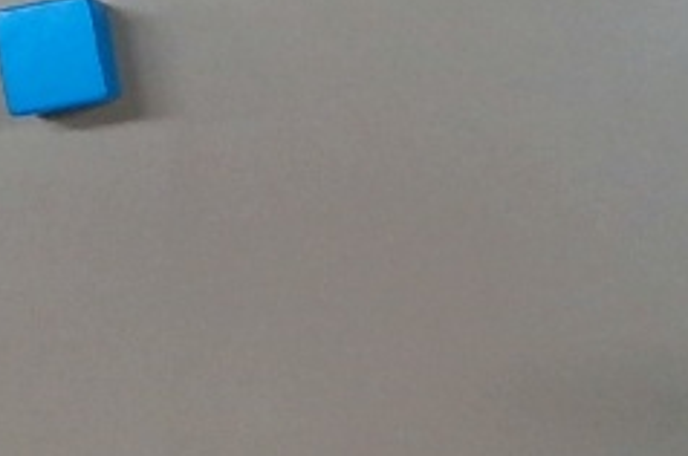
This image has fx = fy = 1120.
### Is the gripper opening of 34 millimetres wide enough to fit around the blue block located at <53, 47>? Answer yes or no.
no

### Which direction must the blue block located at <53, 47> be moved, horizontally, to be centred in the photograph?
right

